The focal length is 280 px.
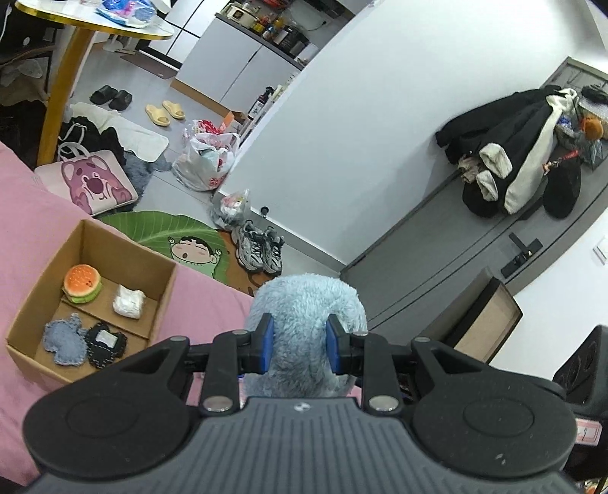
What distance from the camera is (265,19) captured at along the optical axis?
5.993 ft

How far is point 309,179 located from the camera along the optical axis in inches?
53.47

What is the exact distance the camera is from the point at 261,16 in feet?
5.962

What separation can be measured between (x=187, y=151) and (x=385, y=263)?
3.853 ft

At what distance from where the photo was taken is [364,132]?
1203mm

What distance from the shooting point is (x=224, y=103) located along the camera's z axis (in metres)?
2.089

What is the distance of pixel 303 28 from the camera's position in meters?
1.949

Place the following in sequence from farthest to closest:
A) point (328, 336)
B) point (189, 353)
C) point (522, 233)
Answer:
point (522, 233)
point (328, 336)
point (189, 353)

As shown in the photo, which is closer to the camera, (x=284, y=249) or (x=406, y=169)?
(x=406, y=169)

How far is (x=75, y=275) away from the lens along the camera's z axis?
0.905 ft

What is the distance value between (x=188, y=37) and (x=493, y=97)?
2620 millimetres

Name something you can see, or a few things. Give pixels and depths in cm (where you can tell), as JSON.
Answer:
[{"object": "grey door", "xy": [437, 247], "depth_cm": 125.1}, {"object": "pink bear bag", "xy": [95, 184], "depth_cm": 79.8}, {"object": "fluffy light-blue plush", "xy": [304, 304], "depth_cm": 14.6}, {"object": "burger toy", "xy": [82, 283], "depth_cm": 27.7}, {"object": "divided cardboard box", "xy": [160, 300]}]

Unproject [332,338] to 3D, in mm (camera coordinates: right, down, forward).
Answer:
(14, 37, 120)

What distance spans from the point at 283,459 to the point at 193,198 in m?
1.393

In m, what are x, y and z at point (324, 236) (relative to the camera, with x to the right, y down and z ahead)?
(0.136, -0.101, 1.600)

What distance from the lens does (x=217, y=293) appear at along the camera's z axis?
0.471 meters

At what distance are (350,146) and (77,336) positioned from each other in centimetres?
127.0

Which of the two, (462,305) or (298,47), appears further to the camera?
(298,47)
